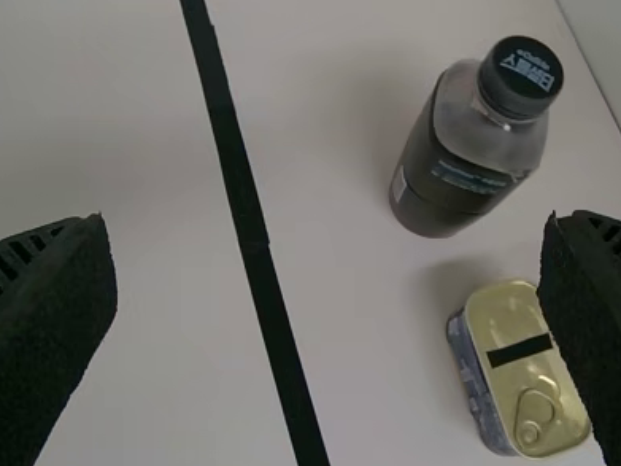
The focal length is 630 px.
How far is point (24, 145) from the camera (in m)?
0.402
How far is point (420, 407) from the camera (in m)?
0.388
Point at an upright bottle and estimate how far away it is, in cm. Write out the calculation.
Location: (467, 145)
Edge pixels: (422, 110), (537, 167)
Size in the image = √((537 - 422)² + (167 - 110)²) = 128 px
Physical size ≈ 7.0 cm
Distance from the camera = focal length · physical size / size in the image = 630 · 7.0 / 128 = 34.5 cm
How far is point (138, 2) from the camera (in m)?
0.464
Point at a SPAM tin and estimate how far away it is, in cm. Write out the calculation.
Location: (520, 374)
Edge pixels: (479, 290), (546, 455)
Size in the image = √((546 - 479)² + (455 - 290)²) = 178 px
Physical size ≈ 9.9 cm
Distance from the camera = focal length · physical size / size in the image = 630 · 9.9 / 178 = 35.0 cm
